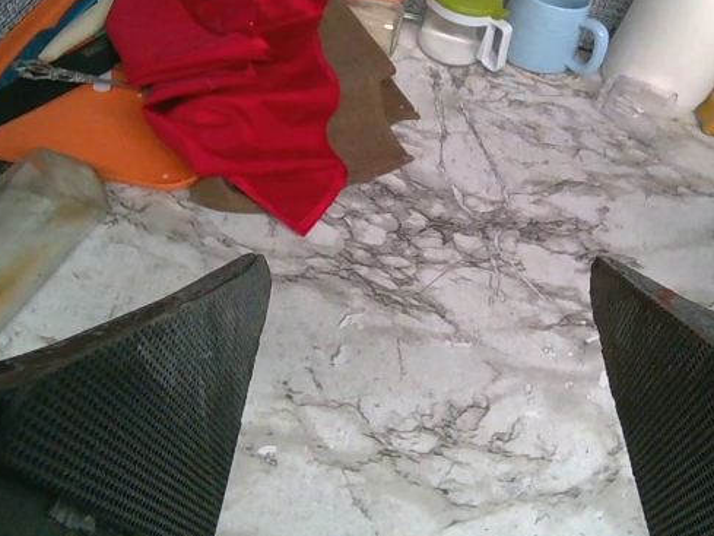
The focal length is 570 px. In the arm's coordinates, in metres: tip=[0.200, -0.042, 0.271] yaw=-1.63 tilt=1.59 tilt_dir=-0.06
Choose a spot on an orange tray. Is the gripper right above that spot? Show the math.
Orange tray: at (101, 129)
Spot straight below the gripper: (325, 509)
Error right in the image ≈ -0.226 m
Error up in the image ≈ 0.281 m
Image right, in the arm's axes = (cos(yaw), sin(yaw)) = (cos(-1.63), sin(-1.63)) = (-0.059, -0.998)
Image up, in the arm's axes = (-sin(yaw), cos(yaw)) = (0.998, -0.059)
Move = error right · image right + error up · image up = -0.226 · (-0.059, -0.998) + 0.281 · (0.998, -0.059) = (0.294, 0.209) m
New position = tip + move = (0.200, -0.042) + (0.294, 0.209) = (0.494, 0.167) m
Length of the move = √(0.294² + 0.209²) = 0.361 m
Lined up (within 0.02 m)? 0.361 ≥ 0.02, so no
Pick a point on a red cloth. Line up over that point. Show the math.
Red cloth: at (244, 97)
Spot straight below the gripper: (325, 509)
Error right in the image ≈ -0.107 m
Error up in the image ≈ 0.292 m
Image right, in the arm's axes = (cos(yaw), sin(yaw)) = (cos(-1.63), sin(-1.63)) = (-0.059, -0.998)
Image up, in the arm's axes = (-sin(yaw), cos(yaw)) = (0.998, -0.059)
Move = error right · image right + error up · image up = -0.107 · (-0.059, -0.998) + 0.292 · (0.998, -0.059) = (0.298, 0.090) m
New position = tip + move = (0.200, -0.042) + (0.298, 0.090) = (0.498, 0.048) m
Length of the move = √(0.298² + 0.090²) = 0.311 m
Lined up already (within 0.02 m)? 0.311 ≥ 0.02, so no
